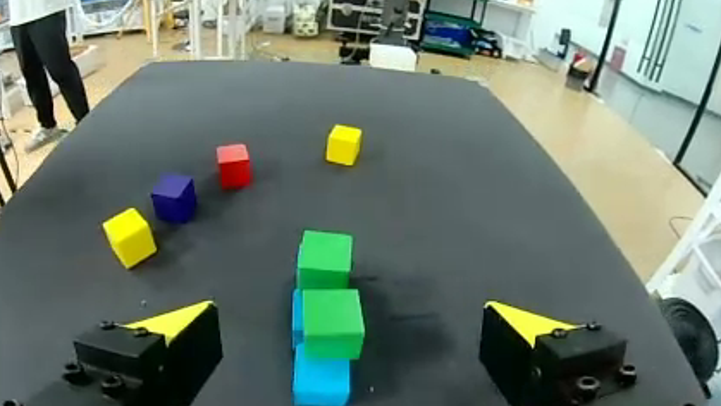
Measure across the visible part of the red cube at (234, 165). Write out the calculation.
True size ~ 4.3 cm
Opposite edges: (231, 144), (238, 189)
Size in pixels = sqrt((238 - 231)**2 + (189 - 144)**2) = 46 px
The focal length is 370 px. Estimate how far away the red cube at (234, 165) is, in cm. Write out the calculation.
Distance from the camera = focal length * true size / size in pixels = 370 * 4.3 / 46 = 34.6 cm
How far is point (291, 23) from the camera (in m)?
3.679
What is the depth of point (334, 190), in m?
0.357
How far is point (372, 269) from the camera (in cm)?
28.1
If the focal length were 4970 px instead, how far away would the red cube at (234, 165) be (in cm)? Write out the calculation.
Distance from the camera = focal length * true size / size in pixels = 4970 * 4.3 / 46 = 464.6 cm
